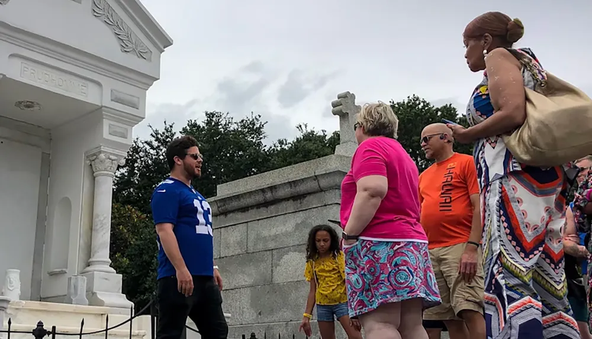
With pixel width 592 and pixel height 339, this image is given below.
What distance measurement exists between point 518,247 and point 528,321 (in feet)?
1.14

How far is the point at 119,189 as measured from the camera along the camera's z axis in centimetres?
3475

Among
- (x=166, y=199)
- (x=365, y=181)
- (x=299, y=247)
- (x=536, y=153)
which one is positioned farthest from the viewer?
(x=299, y=247)

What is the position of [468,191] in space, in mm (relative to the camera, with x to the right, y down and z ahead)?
(1305, 166, 4848)

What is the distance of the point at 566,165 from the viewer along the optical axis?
3.27 meters

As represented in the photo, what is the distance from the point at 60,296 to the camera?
1158cm

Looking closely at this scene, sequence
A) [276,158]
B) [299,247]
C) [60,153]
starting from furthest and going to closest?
[276,158] > [60,153] > [299,247]

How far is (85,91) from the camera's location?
11.3m

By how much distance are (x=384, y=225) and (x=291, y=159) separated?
33476 millimetres

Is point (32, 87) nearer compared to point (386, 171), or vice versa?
point (386, 171)

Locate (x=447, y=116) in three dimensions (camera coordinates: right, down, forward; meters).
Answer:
(8.48, -2.94, 35.78)

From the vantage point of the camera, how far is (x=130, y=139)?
12.0 meters

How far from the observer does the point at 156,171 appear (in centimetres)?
3550

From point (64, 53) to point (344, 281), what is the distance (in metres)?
7.10

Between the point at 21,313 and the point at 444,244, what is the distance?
6.19 m

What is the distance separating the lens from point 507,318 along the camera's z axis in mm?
2912

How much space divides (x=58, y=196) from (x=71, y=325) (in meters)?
3.78

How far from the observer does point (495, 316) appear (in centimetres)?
300

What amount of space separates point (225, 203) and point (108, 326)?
279 cm

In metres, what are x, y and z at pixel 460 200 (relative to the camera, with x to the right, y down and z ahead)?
(1.24, 0.24, 4.82)

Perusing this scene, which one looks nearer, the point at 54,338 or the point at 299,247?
the point at 54,338

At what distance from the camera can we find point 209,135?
38.1 metres

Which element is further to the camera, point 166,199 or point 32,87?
point 32,87
